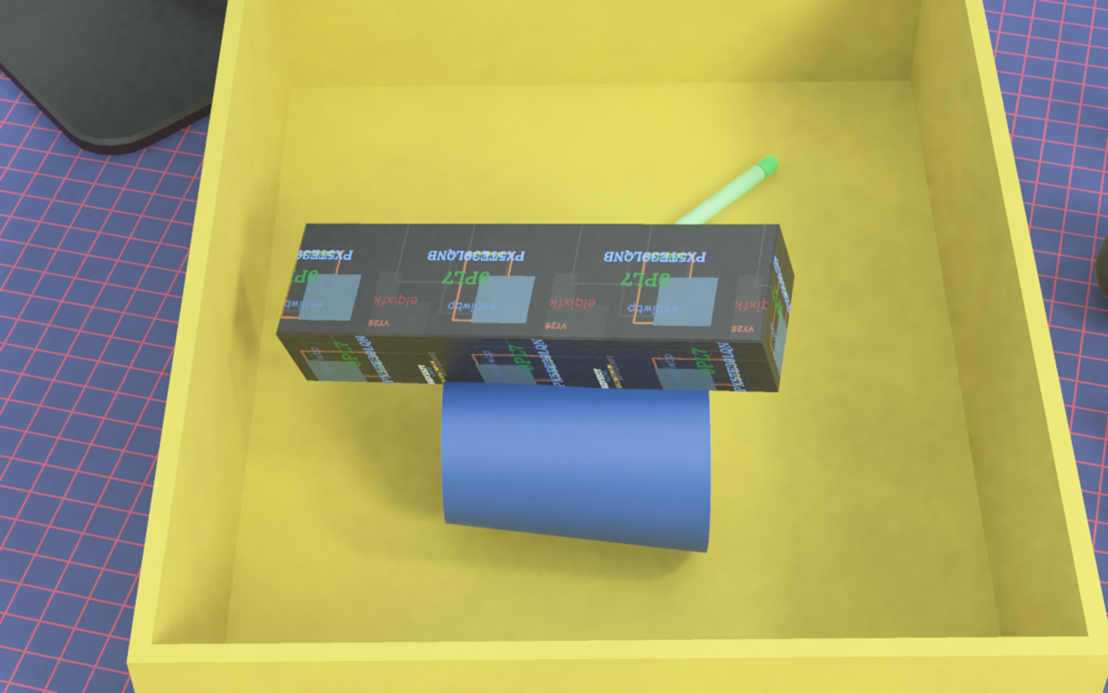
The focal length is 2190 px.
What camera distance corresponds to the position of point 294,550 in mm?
841

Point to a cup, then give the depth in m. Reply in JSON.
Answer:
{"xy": [579, 462], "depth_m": 0.788}

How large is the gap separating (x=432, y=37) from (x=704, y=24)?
0.123 meters

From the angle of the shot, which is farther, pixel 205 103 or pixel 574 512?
pixel 205 103

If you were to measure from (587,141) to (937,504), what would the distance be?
24.7 cm

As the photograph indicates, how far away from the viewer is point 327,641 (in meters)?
0.813

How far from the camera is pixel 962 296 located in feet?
2.901

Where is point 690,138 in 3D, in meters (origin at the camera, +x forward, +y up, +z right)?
(0.991, 0.094, 0.062)

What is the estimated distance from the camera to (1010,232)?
2.574 feet

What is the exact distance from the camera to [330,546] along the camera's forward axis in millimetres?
842

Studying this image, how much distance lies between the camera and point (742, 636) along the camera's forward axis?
81.1 cm

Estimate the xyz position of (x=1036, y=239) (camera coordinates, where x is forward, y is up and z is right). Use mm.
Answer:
(949, 46, 209)

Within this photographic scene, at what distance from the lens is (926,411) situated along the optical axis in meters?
0.882

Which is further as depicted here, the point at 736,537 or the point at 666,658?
the point at 736,537

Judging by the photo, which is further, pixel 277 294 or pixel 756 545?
pixel 277 294

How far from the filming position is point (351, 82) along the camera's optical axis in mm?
1015

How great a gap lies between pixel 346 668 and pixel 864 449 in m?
0.279

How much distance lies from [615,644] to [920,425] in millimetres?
250
